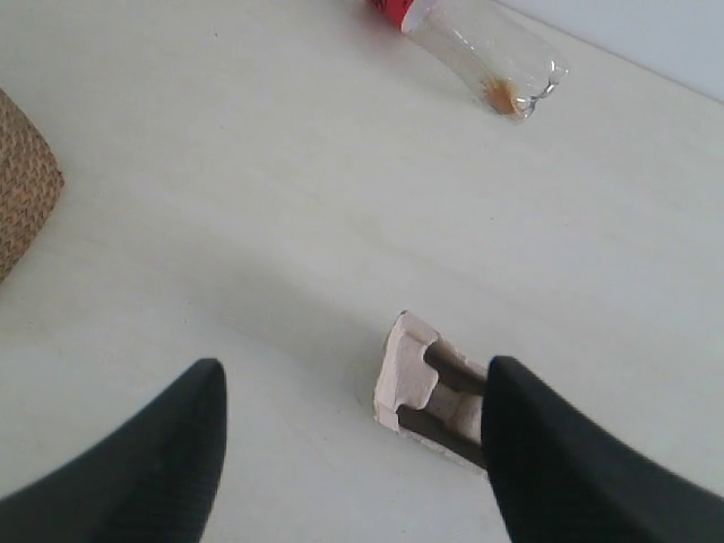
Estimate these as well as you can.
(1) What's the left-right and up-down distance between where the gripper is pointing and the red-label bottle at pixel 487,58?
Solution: Roughly 10.9 centimetres right and 5.8 centimetres up.
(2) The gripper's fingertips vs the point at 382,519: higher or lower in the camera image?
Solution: The gripper's fingertips are higher in the camera image.
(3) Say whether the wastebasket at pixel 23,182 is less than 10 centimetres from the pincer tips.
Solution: no
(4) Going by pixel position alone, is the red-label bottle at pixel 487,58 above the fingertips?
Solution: Yes.
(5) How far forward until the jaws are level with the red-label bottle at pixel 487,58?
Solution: Roughly 38.6 centimetres.
